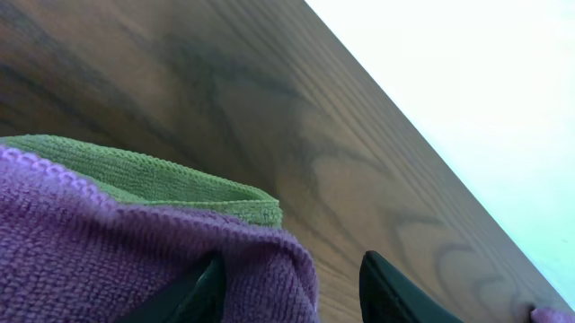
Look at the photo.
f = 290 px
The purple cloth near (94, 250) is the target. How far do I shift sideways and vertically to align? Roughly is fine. 6 centimetres left and 1 centimetre up should do it.
